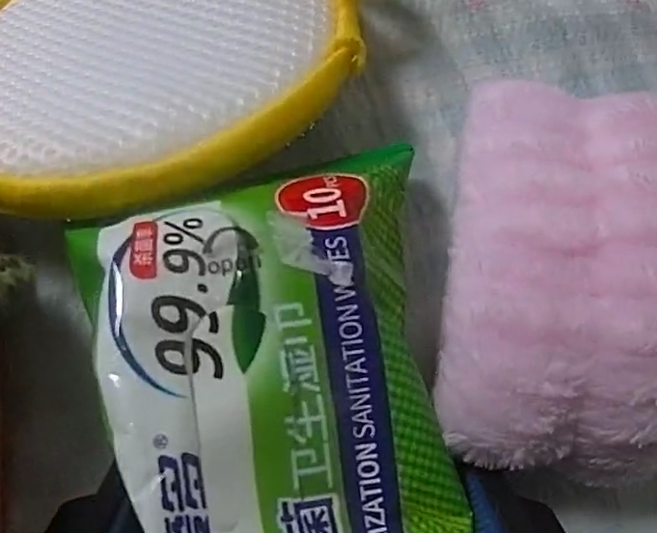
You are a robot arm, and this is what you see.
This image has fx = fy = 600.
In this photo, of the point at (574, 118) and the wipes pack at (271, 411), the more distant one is the point at (574, 118).
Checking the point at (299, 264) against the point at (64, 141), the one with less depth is the point at (299, 264).
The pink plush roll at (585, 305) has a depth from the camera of 8.5 cm.
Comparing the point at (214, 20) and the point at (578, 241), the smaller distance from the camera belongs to the point at (578, 241).
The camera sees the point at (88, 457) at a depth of 11.5 cm.
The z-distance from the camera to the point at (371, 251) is 9.5 cm.
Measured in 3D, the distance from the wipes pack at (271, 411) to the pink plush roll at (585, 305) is 5.0 cm.
